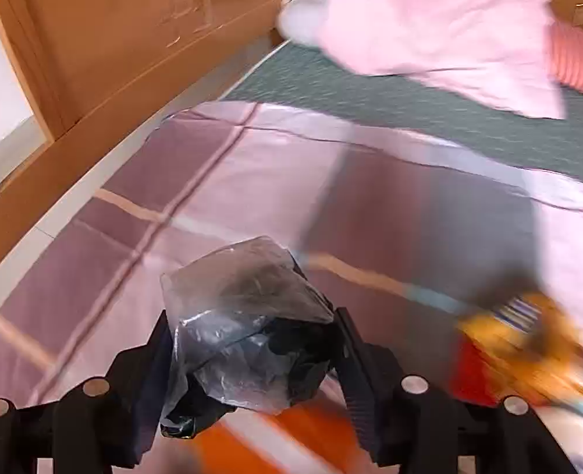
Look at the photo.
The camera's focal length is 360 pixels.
1. Can you tell how far the spot at pixel (145, 93) is from the camera? Tell me briefly.
The spot at pixel (145, 93) sits 47.7 cm from the camera.
2. Not the pixel distance, the real one: how far is the spot at pixel (356, 180) from the spot at pixel (145, 93)? Answer in a sentence.
Between the spot at pixel (356, 180) and the spot at pixel (145, 93), the distance is 33.6 cm.
3. What's the camera's distance to the spot at pixel (356, 180)? Answer in a sentence.
From the look of it, the spot at pixel (356, 180) is 42.6 cm from the camera.
4. Estimate the true distance between the spot at pixel (456, 165) and the spot at pixel (511, 271). Answer in a sentence.
The estimated distance from the spot at pixel (511, 271) to the spot at pixel (456, 165) is 16.9 cm.
5. So how far away from us is the spot at pixel (68, 321) in this picture? Answer in a sentence.
The range from the camera to the spot at pixel (68, 321) is 31.4 cm.
